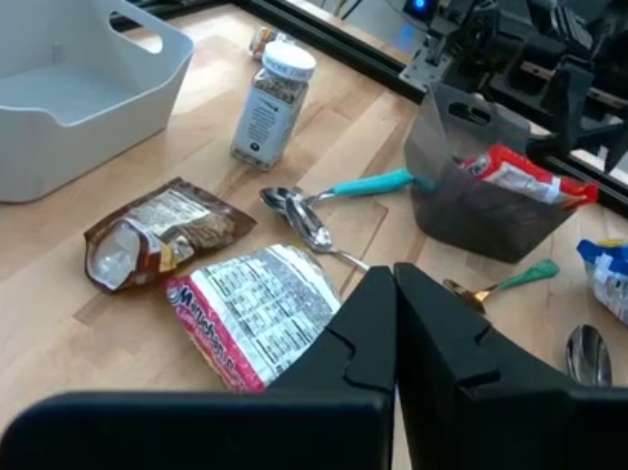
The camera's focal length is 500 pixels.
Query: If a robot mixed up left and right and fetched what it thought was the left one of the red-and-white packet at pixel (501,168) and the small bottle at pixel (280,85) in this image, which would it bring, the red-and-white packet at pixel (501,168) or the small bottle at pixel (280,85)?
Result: the red-and-white packet
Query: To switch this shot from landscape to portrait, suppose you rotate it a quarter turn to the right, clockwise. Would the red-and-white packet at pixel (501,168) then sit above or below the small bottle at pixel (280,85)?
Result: below
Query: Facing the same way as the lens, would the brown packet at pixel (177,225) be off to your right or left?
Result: left
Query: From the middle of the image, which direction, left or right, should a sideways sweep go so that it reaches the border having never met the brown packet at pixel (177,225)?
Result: right
